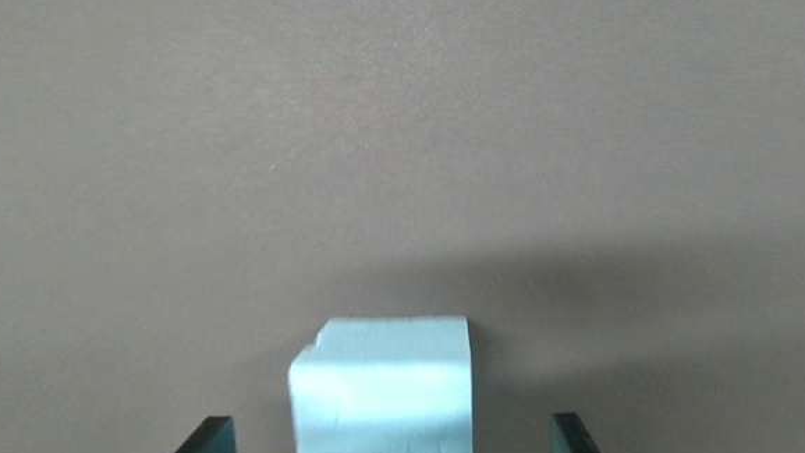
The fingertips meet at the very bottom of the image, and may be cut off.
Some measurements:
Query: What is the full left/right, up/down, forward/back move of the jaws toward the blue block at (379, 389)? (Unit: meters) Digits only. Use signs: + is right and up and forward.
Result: -0.005, 0.019, 0.000
